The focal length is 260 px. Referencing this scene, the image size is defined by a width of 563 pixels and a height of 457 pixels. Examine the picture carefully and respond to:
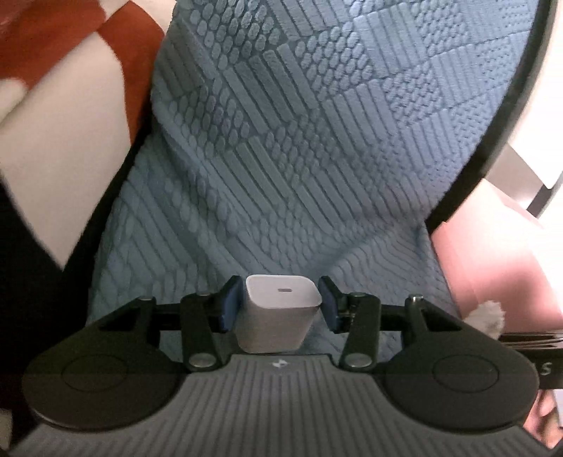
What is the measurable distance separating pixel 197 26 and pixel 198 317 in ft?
0.728

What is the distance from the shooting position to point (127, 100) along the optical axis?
6.22 inches

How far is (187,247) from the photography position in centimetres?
20.9

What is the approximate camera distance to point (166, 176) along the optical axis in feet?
0.719

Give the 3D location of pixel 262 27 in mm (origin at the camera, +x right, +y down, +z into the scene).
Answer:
(-20, -169, 178)

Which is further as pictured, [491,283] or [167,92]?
[491,283]

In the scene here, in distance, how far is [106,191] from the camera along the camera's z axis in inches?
6.33

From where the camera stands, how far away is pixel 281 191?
0.275 m

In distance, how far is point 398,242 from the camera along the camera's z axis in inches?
12.70

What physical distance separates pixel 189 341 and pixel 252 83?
0.217 m

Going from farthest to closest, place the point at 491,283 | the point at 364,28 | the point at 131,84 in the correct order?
the point at 491,283, the point at 364,28, the point at 131,84

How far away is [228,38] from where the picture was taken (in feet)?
0.592

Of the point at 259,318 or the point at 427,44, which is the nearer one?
the point at 259,318

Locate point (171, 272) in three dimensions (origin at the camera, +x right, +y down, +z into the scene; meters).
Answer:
(-0.089, 0.036, 0.192)

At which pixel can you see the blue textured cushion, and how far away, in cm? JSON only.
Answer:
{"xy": [299, 141], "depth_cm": 25.7}

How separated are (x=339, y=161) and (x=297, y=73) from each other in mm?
105

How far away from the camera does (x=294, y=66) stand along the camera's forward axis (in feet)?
0.682

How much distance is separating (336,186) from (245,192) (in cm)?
10.0
